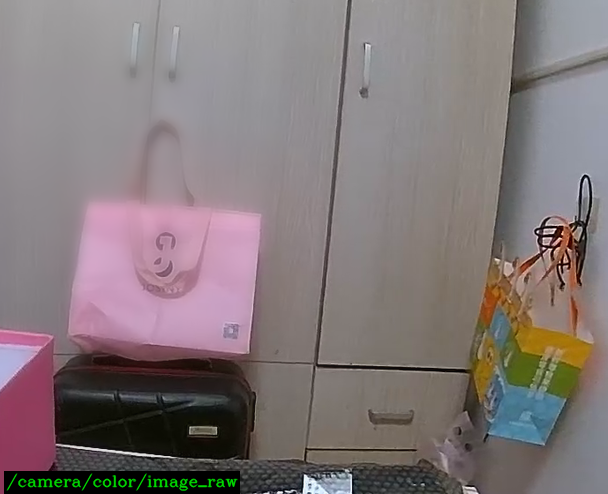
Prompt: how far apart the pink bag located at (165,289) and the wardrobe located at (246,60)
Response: About 17.9 inches apart.

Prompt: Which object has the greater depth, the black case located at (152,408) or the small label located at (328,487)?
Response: The black case is further away.

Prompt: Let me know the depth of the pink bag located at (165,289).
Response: Roughly 43.6 inches.

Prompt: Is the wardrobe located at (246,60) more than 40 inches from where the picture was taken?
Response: yep

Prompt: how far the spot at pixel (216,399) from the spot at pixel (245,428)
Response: They're about 2.9 inches apart.

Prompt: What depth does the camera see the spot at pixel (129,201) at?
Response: I'd estimate 47.2 inches.

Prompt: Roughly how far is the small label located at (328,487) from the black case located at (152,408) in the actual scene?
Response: About 23.4 inches, straight-line.

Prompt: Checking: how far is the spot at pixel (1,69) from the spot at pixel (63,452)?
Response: My estimate is 34.3 inches.

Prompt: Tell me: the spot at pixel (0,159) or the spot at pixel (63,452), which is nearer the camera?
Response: Looks like the spot at pixel (63,452).

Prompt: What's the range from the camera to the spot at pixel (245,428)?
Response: Depth: 42.4 inches.

